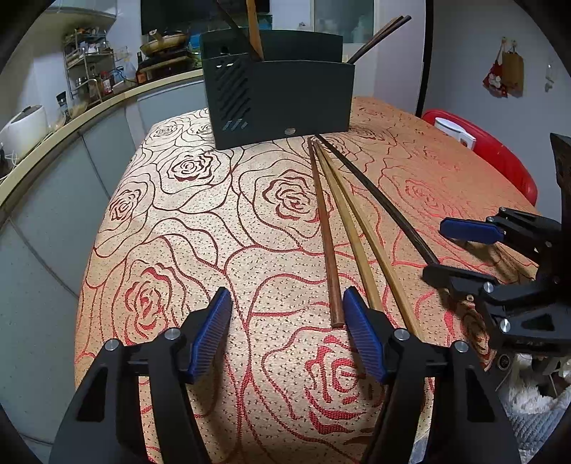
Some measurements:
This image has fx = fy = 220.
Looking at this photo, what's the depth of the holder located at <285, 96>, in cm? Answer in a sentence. Along the camera's viewing axis, the holder located at <285, 96> is 24.3 cm out.
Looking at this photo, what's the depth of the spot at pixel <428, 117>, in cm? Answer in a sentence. Along the camera's viewing axis, the spot at pixel <428, 117> is 70.7 cm out.
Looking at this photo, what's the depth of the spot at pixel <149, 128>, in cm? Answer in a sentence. Along the camera's viewing axis, the spot at pixel <149, 128> is 88.7 cm out.
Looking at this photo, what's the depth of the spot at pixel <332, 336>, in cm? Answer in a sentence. Along the camera's viewing axis, the spot at pixel <332, 336> is 11.0 cm out.
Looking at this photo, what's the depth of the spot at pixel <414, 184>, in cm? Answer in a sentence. Along the camera's viewing axis, the spot at pixel <414, 184> is 21.2 cm out.
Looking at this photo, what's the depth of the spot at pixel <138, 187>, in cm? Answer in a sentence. Along the camera's viewing axis, the spot at pixel <138, 187> is 21.9 cm out.
